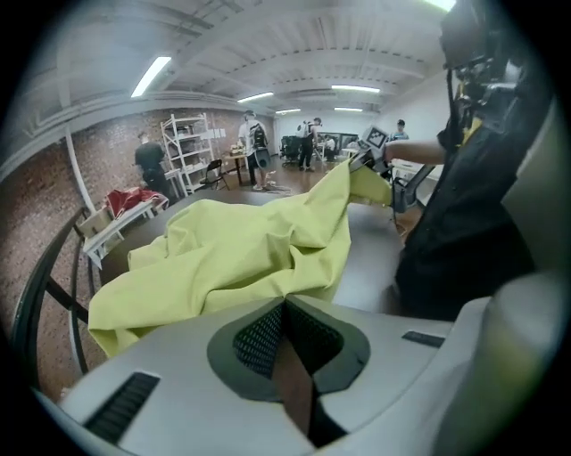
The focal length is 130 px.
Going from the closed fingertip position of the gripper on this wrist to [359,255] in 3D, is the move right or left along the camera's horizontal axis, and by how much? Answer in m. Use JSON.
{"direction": "right", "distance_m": 0.194}

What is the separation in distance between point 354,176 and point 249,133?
8.418 feet

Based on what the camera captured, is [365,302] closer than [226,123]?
Yes

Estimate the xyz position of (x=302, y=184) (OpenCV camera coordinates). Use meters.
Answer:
(0.397, -0.992, 3.020)

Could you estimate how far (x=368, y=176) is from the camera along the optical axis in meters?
0.416

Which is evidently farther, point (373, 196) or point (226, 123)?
point (226, 123)

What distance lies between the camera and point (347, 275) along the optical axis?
0.297 metres

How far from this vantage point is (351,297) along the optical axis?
25.3 cm

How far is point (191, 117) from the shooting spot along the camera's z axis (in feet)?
8.890

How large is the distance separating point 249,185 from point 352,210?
300.4cm

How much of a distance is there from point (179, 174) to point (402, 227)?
4412 millimetres

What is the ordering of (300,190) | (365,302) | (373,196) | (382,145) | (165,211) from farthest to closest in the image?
(300,190)
(165,211)
(373,196)
(382,145)
(365,302)

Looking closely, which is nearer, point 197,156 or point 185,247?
point 185,247

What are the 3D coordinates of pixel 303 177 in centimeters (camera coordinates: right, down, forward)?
(48.0, -133.0, 343.9)

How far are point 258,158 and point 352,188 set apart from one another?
2.384 metres

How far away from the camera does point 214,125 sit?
348.5 centimetres

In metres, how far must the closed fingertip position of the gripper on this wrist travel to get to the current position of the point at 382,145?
0.465

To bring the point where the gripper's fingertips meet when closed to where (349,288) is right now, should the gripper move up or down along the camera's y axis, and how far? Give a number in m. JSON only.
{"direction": "down", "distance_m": 0.083}

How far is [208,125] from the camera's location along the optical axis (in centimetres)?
329.5

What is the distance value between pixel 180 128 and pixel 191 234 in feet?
12.041

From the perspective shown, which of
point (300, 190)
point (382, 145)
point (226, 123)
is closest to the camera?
point (382, 145)

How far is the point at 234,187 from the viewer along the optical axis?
311.2 cm

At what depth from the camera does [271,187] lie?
2955mm

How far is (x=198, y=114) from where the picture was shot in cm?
285.9

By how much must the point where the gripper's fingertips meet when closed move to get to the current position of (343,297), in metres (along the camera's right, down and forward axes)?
(0.115, 0.096, 0.147)

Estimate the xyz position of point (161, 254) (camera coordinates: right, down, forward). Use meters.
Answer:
(-0.415, 0.089, 0.350)

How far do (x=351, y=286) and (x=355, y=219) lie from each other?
0.280 m
